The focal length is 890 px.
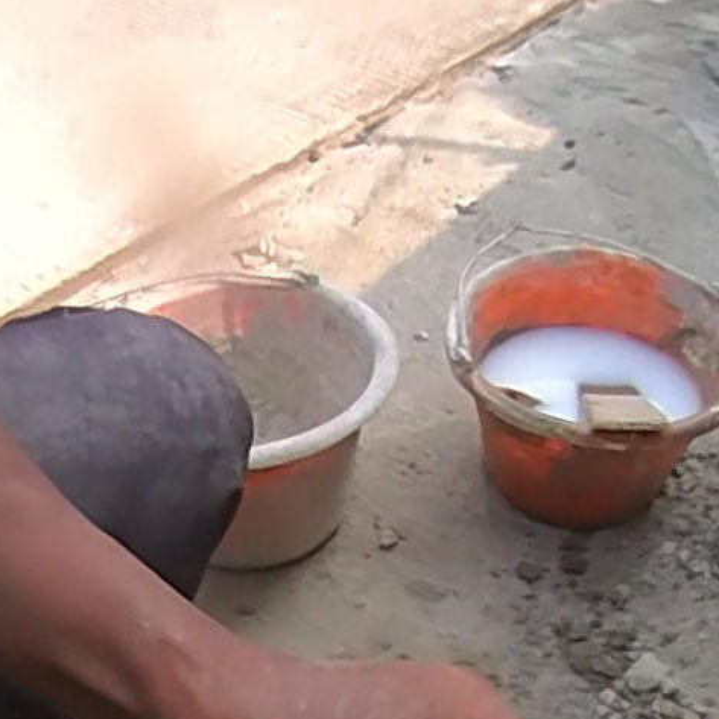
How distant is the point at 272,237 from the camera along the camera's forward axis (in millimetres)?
1182

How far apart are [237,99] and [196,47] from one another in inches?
9.56

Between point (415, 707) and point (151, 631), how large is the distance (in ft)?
0.291

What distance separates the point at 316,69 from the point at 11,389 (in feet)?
4.244

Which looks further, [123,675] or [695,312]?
[695,312]

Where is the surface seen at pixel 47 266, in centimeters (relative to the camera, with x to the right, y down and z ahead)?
(-37.1, -11.0, 111.8)

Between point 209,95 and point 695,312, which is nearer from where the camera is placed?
point 695,312

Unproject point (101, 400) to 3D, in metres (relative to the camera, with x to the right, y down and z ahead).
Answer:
(-0.116, 0.019, 0.414)

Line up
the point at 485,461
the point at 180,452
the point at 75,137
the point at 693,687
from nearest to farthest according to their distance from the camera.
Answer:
the point at 180,452 < the point at 693,687 < the point at 485,461 < the point at 75,137

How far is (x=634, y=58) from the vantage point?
5.550 ft

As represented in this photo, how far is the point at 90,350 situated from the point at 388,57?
1.423m

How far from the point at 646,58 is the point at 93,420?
1.558m

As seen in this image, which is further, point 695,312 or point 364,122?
point 364,122

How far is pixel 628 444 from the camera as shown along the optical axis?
62.7 centimetres

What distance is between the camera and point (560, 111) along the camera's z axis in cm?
154.1

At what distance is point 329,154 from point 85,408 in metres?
1.004

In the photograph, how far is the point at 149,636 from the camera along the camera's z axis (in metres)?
0.285

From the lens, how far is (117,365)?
42.2cm

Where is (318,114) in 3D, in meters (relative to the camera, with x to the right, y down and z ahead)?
(-0.063, -0.392, 1.472)

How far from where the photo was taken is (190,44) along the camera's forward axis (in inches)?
67.55

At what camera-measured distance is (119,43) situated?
1.702 m

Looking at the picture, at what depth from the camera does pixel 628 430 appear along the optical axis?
2.041 feet

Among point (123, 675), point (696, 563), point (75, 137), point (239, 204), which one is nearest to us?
point (123, 675)
